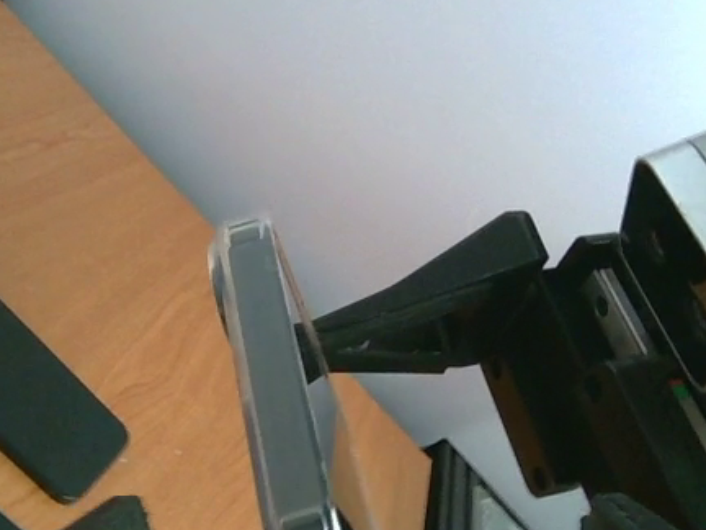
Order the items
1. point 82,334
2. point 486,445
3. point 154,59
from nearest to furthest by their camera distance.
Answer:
point 82,334, point 154,59, point 486,445

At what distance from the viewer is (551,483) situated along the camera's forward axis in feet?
0.61

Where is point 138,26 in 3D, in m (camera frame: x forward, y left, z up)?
(0.682, 0.225, 0.249)

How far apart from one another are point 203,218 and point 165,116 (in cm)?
12.7

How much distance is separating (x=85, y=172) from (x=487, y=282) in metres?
0.48

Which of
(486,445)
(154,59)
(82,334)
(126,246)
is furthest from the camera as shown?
(486,445)

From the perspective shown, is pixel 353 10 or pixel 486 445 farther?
pixel 486 445

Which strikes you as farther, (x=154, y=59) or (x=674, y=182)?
(x=154, y=59)

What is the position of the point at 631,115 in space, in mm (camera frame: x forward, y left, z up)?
(629, -272, 145)

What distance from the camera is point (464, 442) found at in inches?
31.36

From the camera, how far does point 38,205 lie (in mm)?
498

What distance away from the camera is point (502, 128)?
655 millimetres

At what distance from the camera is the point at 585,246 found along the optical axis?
0.614 feet

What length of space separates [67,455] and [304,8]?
18.68 inches

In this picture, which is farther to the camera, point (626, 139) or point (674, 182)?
point (626, 139)

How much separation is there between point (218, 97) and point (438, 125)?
236 millimetres

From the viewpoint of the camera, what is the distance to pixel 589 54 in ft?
2.03

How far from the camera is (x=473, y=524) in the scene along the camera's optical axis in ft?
2.31

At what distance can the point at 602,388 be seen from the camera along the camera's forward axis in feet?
0.53

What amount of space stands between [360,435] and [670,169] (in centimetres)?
56.3

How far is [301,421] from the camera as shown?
0.10 m

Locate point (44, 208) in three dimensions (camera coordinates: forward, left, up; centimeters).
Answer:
(50.0, 24.0, 4.4)
